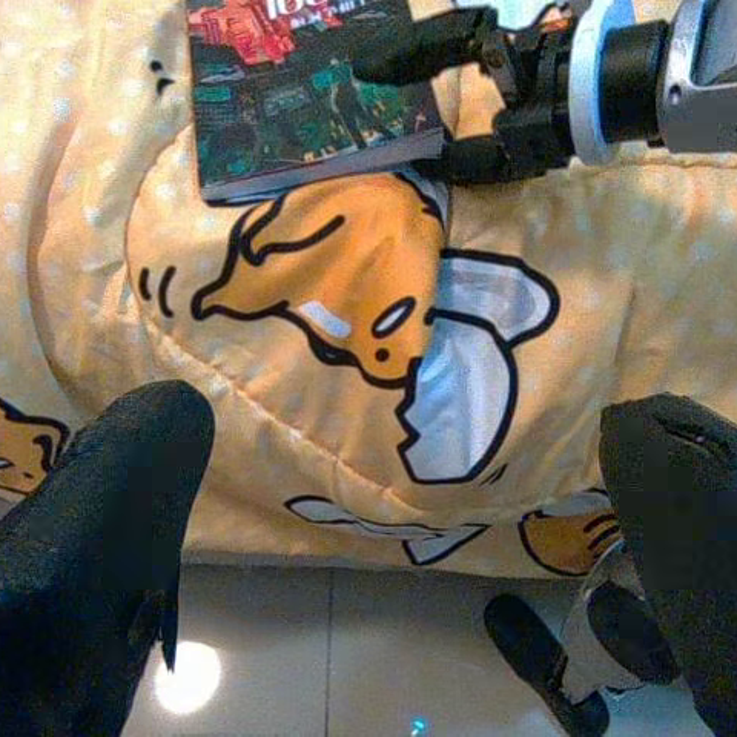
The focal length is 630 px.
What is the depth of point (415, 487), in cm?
37.7
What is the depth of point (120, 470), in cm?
7.1
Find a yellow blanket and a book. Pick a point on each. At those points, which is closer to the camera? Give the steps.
Yellow blanket: pixel (407, 349), depth ≈ 32.5 cm
Book: pixel (284, 118), depth ≈ 36.2 cm
Compare the depths: 32.5 < 36.2
Closer to the camera: yellow blanket
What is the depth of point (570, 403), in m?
0.363
